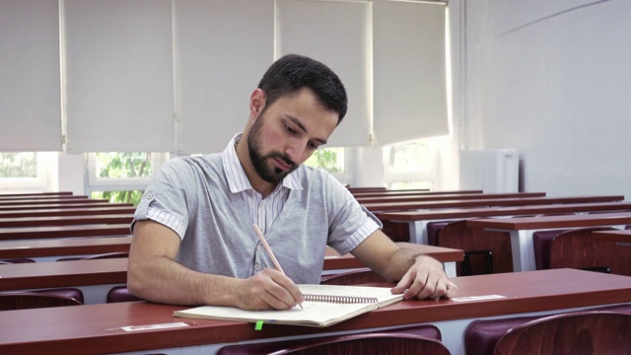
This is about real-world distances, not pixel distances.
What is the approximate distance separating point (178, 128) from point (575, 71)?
4686mm

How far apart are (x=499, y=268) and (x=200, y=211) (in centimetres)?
244

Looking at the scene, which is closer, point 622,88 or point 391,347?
point 391,347

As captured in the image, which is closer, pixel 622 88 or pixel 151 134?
pixel 622 88

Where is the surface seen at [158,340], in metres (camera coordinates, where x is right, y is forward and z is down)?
(-0.25, 1.30, 0.26)

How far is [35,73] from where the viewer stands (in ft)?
31.0

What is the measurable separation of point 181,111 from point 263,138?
27.0ft

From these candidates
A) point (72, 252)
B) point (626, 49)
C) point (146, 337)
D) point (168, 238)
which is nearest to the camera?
point (146, 337)

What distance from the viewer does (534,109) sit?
351 inches

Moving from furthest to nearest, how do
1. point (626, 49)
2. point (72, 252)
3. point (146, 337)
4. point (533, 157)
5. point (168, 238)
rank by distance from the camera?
point (533, 157), point (626, 49), point (72, 252), point (168, 238), point (146, 337)

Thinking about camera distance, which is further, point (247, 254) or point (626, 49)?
point (626, 49)

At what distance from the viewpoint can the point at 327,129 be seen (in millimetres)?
1868

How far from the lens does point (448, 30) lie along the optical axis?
11.0 metres

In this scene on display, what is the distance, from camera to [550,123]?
8.65 meters

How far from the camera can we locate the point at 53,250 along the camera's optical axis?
2889 millimetres

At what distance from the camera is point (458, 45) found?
10602mm

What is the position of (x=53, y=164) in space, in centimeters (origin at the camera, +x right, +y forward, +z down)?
(-322, 992, -16)

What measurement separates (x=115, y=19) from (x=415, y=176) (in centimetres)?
455

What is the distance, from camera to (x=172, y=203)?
1.76 m

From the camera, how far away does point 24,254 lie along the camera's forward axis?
2855 mm

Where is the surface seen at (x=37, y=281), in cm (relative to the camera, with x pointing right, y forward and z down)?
(-72, 208, 27)

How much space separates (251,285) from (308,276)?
50cm

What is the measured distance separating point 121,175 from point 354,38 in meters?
3.50
